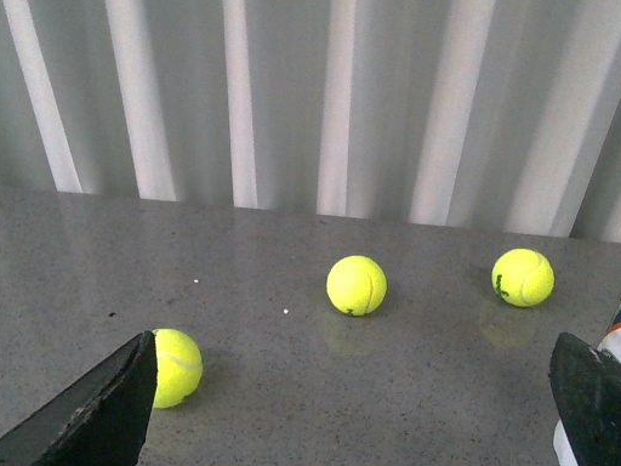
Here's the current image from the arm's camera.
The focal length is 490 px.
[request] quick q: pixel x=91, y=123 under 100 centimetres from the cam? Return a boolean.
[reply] True
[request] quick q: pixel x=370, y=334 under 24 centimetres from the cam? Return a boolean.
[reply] False
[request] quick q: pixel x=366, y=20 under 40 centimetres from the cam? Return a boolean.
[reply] False
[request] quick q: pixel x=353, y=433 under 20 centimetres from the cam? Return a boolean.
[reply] False
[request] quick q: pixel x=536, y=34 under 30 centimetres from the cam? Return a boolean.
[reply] False
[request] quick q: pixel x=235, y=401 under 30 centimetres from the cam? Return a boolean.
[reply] False
